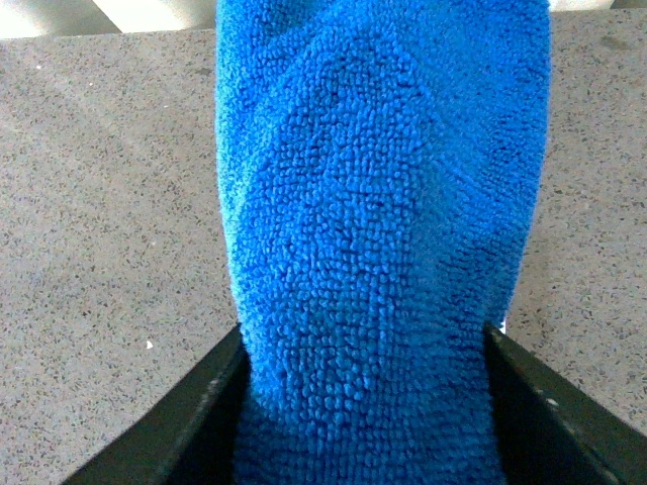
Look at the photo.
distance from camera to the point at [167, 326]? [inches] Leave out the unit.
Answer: 10
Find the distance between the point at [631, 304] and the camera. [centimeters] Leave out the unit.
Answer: 21
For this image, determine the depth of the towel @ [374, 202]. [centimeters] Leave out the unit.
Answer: 7
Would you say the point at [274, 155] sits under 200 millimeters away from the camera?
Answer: Yes.
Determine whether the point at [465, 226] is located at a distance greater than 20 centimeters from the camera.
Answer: No.
